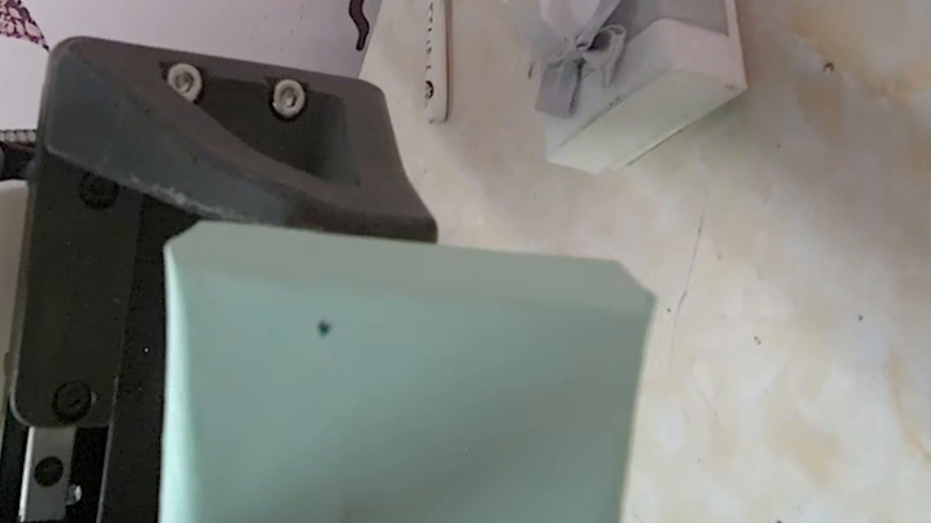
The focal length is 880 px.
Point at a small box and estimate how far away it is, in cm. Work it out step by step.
Location: (634, 7)
Opposite edges: (552, 34), (735, 6)
Size in pixels = √((735 - 552)² + (34 - 6)²) = 185 px
Actual size ≈ 6.5 cm
Depth = focal length · actual size / size in pixels = 880 · 6.5 / 185 = 30.9 cm
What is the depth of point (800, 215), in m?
0.263
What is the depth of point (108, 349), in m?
0.172
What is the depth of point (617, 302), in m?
0.086
